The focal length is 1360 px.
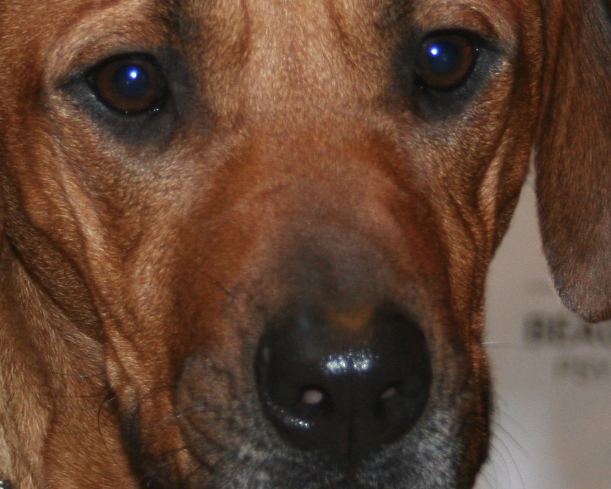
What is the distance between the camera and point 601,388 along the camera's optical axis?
3885 mm

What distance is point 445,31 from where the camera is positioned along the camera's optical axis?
2.05 metres

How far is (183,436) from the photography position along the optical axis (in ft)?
6.34

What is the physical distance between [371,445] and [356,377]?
14cm

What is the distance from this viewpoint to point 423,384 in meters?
1.82

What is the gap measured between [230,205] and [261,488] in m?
0.39

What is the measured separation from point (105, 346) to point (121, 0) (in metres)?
0.54

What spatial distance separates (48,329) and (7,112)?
1.17ft

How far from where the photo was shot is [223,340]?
183 centimetres

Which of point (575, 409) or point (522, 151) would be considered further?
point (575, 409)

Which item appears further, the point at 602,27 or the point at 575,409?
the point at 575,409

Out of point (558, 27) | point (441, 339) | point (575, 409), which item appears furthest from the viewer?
point (575, 409)

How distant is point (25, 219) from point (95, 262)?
0.17m

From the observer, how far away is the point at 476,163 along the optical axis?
85.0 inches

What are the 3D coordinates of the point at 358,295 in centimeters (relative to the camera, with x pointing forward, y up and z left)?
(178, -7, -7)

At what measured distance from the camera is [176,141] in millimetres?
1997

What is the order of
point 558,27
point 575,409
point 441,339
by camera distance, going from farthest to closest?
point 575,409 > point 558,27 > point 441,339

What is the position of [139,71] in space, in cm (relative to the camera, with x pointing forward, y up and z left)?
(199, 25, 25)

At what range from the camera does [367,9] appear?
6.54 feet

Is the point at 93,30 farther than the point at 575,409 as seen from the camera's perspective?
No

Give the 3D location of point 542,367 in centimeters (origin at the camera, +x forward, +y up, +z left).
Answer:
(389, -34, -66)

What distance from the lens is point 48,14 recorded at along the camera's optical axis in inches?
80.9

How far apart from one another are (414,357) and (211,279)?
0.96 ft
